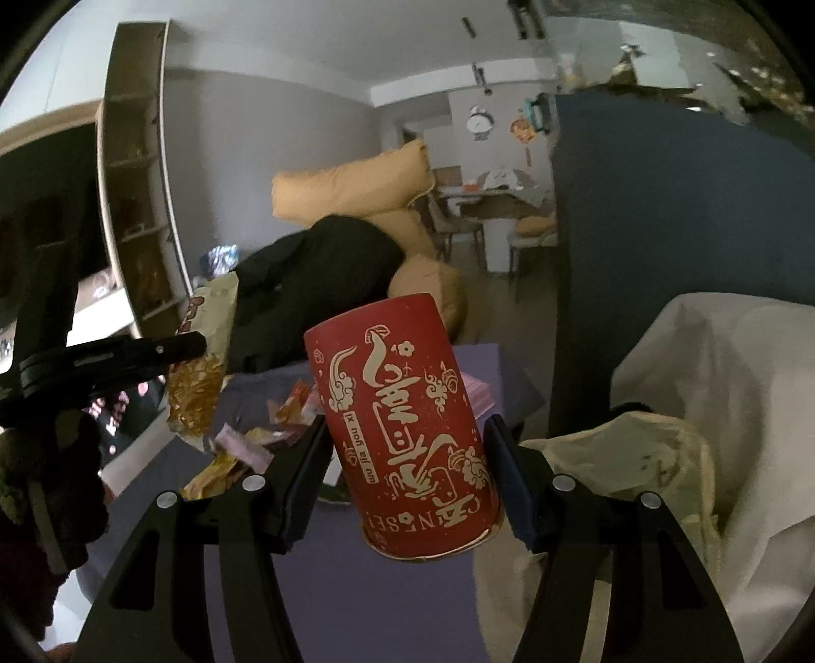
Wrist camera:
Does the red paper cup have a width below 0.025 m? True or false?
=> false
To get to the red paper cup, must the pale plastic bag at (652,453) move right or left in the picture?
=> left
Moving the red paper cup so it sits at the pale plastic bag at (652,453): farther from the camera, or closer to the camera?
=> farther
